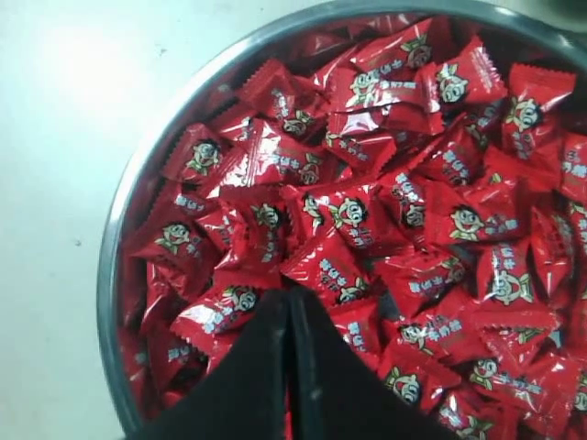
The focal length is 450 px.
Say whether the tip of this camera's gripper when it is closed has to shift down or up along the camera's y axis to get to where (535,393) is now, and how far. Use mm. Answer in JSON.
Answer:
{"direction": "down", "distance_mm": 41}

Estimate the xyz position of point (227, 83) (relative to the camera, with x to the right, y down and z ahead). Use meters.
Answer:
(-0.028, -0.052, 0.201)

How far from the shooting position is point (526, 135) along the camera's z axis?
17.4 cm

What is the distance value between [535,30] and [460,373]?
136mm

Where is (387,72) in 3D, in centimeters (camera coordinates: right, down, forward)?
(4.0, -5.3, 18.8)

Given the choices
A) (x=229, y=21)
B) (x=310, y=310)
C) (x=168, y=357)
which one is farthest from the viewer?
(x=229, y=21)

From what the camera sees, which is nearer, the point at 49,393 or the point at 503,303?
the point at 503,303

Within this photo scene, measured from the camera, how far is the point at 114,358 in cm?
19.3

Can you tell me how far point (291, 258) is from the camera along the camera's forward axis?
0.193 meters

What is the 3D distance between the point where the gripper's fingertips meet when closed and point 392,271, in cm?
8.0

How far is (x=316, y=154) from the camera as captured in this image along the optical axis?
206 millimetres

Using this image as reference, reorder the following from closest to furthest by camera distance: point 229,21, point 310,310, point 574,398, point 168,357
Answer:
point 310,310 < point 574,398 < point 168,357 < point 229,21

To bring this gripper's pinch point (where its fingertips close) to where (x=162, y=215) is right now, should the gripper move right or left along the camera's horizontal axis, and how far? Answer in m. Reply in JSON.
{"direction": "left", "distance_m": 0.057}

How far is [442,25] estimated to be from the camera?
17.6 cm

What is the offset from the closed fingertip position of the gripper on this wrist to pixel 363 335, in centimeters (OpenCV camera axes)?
(3.0, 2.5, 6.9)

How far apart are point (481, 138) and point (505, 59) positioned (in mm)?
32

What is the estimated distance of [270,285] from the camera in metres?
0.195

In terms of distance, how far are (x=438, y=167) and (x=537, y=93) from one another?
0.044 m

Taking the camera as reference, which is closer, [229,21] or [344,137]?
[344,137]

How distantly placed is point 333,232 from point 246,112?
69 millimetres

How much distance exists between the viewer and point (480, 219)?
17.5 cm

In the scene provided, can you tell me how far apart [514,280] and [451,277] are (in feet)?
0.074

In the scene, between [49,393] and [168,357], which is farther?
[49,393]

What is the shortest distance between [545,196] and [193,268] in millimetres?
149

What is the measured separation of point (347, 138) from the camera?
195 mm

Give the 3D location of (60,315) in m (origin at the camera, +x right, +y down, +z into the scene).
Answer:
(-0.122, 0.061, 0.240)

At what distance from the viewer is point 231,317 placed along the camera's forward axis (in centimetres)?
18.9
